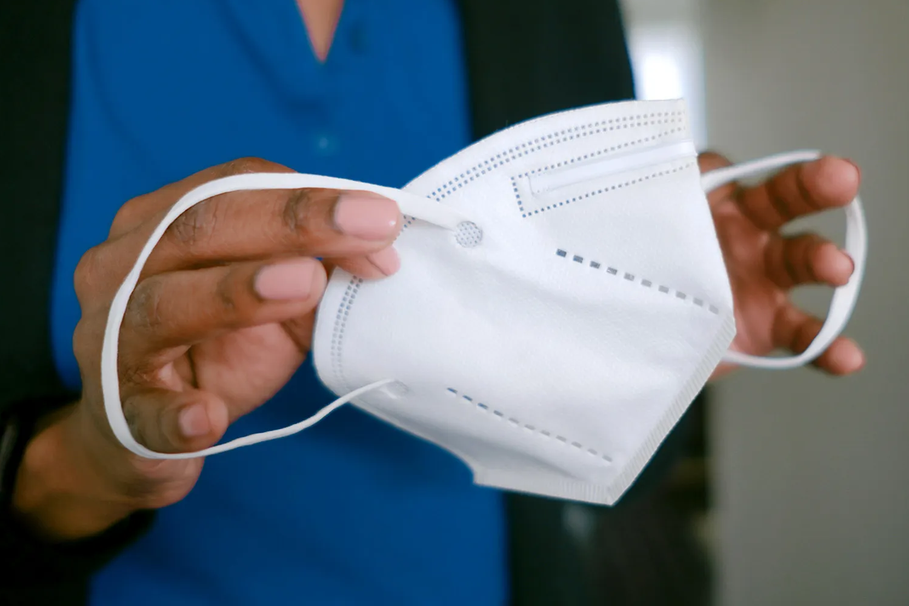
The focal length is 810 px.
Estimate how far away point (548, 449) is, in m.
0.29
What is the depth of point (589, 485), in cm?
30.7
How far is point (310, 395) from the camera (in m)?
0.37
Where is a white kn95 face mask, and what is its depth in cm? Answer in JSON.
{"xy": [533, 303], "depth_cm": 26.1}
